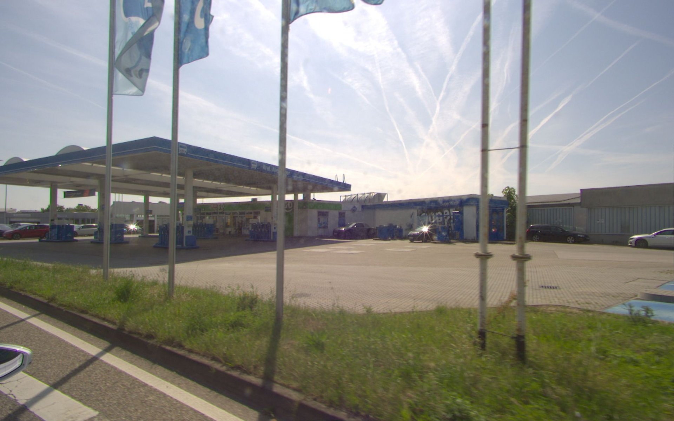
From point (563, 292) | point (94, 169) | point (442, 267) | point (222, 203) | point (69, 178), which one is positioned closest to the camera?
point (563, 292)

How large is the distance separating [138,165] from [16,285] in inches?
664

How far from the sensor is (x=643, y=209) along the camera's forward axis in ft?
87.8

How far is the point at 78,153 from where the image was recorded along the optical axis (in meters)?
20.5

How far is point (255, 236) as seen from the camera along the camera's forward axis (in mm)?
31079

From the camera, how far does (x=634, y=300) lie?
26.6ft

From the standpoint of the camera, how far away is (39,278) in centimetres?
707

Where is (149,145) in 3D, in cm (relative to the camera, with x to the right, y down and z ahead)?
(-941, -342, 1722)

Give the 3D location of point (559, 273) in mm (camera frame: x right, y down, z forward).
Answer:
(8328, 2044, 12917)

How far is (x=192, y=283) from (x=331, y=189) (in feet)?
84.5

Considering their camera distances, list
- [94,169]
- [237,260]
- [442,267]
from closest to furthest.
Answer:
[442,267] → [237,260] → [94,169]

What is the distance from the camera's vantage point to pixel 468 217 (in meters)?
29.9

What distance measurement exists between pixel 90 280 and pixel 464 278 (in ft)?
34.5

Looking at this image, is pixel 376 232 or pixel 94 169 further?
pixel 376 232

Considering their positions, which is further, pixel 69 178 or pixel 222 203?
pixel 222 203

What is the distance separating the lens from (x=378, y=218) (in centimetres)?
3947

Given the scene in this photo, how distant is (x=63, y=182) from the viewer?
30.9 metres

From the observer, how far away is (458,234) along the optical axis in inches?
1139

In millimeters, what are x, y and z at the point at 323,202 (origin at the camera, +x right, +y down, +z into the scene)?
(-1570, -1498, 37890)

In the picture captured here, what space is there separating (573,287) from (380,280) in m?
5.60

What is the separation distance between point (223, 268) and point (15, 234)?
38439 mm

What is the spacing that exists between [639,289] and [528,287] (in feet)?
9.08
